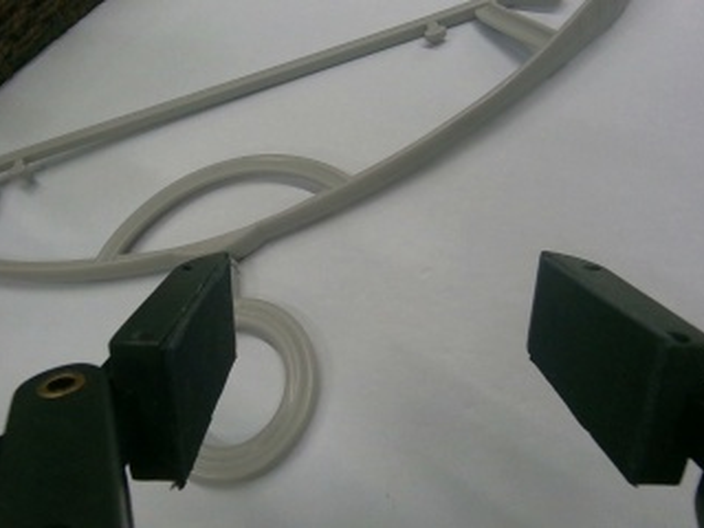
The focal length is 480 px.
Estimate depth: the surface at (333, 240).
19.2 centimetres

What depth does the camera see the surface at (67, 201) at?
24.4 centimetres

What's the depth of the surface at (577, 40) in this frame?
20.8 centimetres

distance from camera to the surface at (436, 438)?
15.0 centimetres

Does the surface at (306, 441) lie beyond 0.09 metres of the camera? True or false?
true

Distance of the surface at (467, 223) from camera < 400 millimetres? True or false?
true

